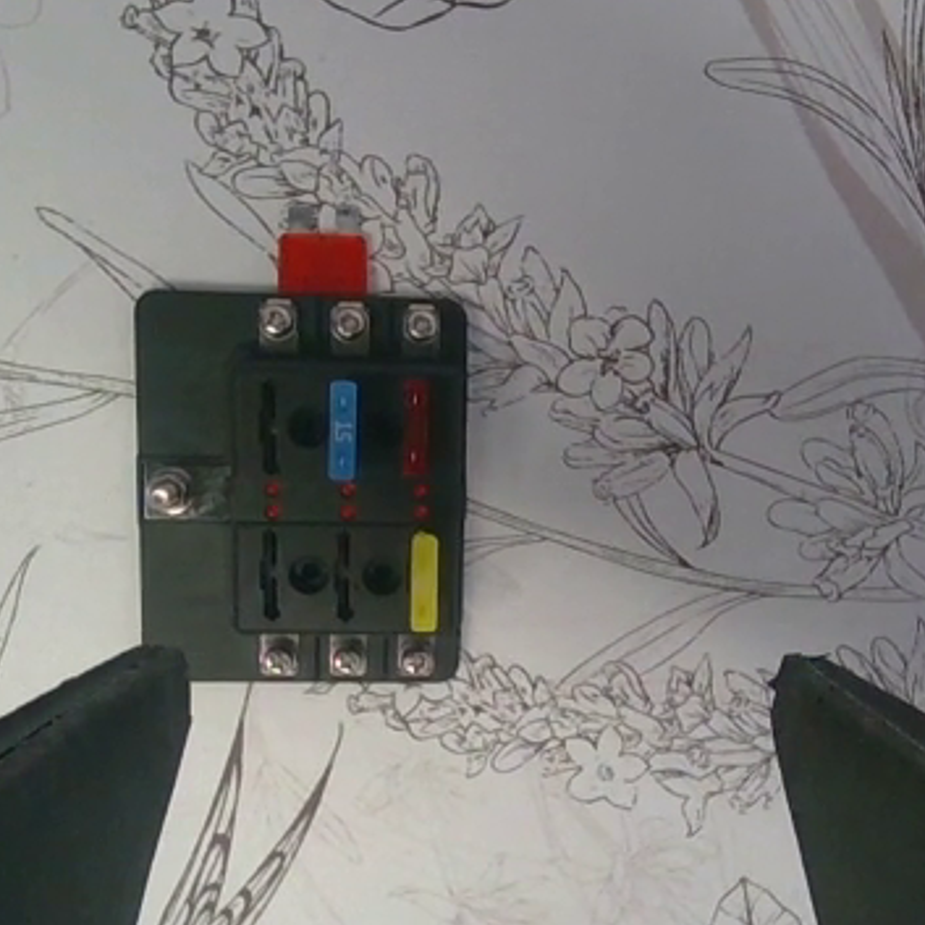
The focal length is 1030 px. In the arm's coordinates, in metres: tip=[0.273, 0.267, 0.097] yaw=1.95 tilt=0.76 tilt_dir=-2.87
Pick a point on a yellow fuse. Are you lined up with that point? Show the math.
Yellow fuse: pixel (425, 548)
Spot straight below the gripper: (438, 608)
Gap right in the image ≈ -0.003 m
Gap up in the image ≈ 0.012 m
Image right, in the arm's axes = (cos(yaw), sin(yaw)) = (cos(1.95), sin(1.95)) = (-0.370, 0.929)
Image up, in the arm's axes = (-sin(yaw), cos(yaw)) = (-0.929, -0.370)
Move = gap right × image right + gap up × image up = -0.003 × (-0.370, 0.929) + 0.012 × (-0.929, -0.370) = (-0.010, -0.007) m
Goal = tip + move = (0.273, 0.267) + (-0.010, -0.007) = (0.263, 0.260) m
Length of the move = √((-0.010)² + (-0.007)²) = 0.012 m
Lined up (within 0.02 m)? 0.012 < 0.02, so yes
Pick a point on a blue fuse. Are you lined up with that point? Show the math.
Blue fuse: pixel (344, 391)
Spot straight below the gripper: (438, 608)
Gap right in the image ≈ -0.018 m
Gap up in the image ≈ 0.043 m
Image right, in the arm's axes = (cos(yaw), sin(yaw)) = (cos(1.95), sin(1.95)) = (-0.370, 0.929)
Image up, in the arm's axes = (-sin(yaw), cos(yaw)) = (-0.929, -0.370)
Move = gap right × image right + gap up × image up = -0.018 × (-0.370, 0.929) + 0.043 × (-0.929, -0.370) = (-0.033, -0.033) m
Goal = tip + move = (0.273, 0.267) + (-0.033, -0.033) = (0.240, 0.234) m
Length of the move = √((-0.033)² + (-0.033)²) = 0.047 m
Lined up (within 0.02 m)? 0.047 ≥ 0.02, so no
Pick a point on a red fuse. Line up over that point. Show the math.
Red fuse: pixel (415, 449)
Spot straight below the gripper: (438, 608)
Gap right in the image ≈ -0.004 m
Gap up in the image ≈ 0.032 m
Image right, in the arm's axes = (cos(yaw), sin(yaw)) = (cos(1.95), sin(1.95)) = (-0.370, 0.929)
Image up, in the arm's axes = (-sin(yaw), cos(yaw)) = (-0.929, -0.370)
Move = gap right × image right + gap up × image up = -0.004 × (-0.370, 0.929) + 0.032 × (-0.929, -0.370) = (-0.028, -0.016) m
Goal = tip + move = (0.273, 0.267) + (-0.028, -0.016) = (0.245, 0.251) m
Length of the move = √((-0.028)² + (-0.016)²) = 0.032 m
Already lined up (within 0.02 m)? 0.032 ≥ 0.02, so no
